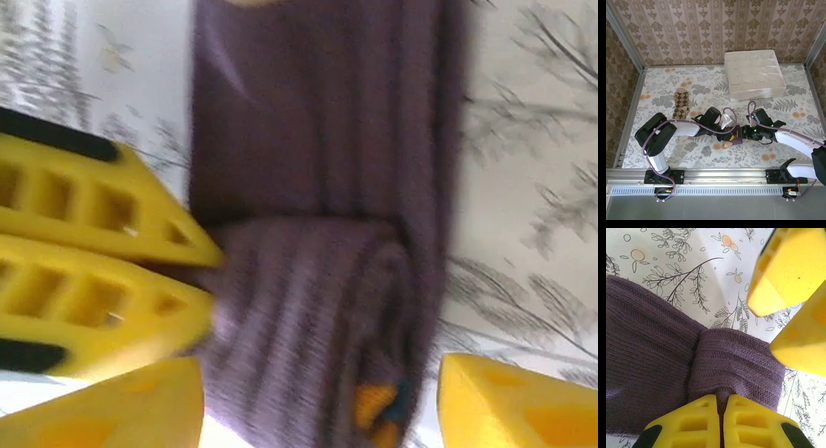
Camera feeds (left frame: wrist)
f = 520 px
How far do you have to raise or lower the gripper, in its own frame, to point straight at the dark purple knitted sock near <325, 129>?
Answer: Up: 1.1 inches.
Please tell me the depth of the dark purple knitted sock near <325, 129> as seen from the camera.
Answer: 5.1 inches.
